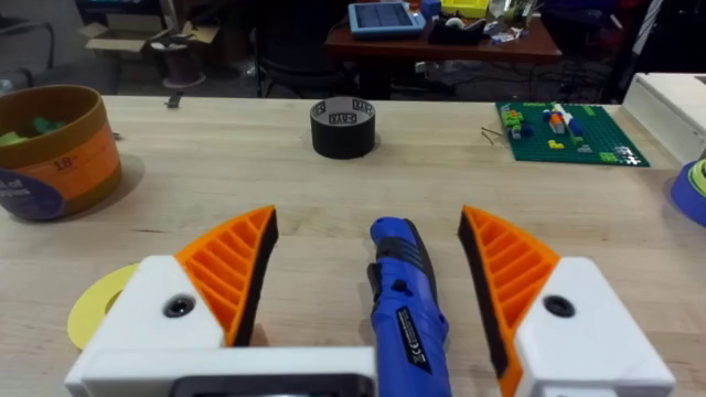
Query: Range to the blue screwdriver near (403, 298) (millimeters)? No need to be exact. Spell it out.
Result: two hundred ninety-nine millimetres
Query: Find the distance between the surface at (399, 227) and the camera. [millimeters] No need to be exact. Spell it out.
Result: three hundred sixty-six millimetres
Query: Answer this for the image: the surface at (105, 156) closer to the camera than the surface at (649, 105)? (yes/no)
Result: yes
Query: the depth at the surface at (223, 220) (millimeters)? No need to be exact. Spell it out.
Result: four hundred twenty-nine millimetres
Query: I need to know which of the surface at (420, 22) and the surface at (28, 51) is farther from the camera.
Result: the surface at (28, 51)
Query: In this picture, how far from the camera is the surface at (617, 264) (millimeters)? No need to be exact. Spell it out.
Result: three hundred eighty-one millimetres
Query: how far is it the blue screwdriver near (403, 298) to the surface at (649, 105)
[millimeters] No need to be exact. Spell it out.
Result: five hundred thirteen millimetres
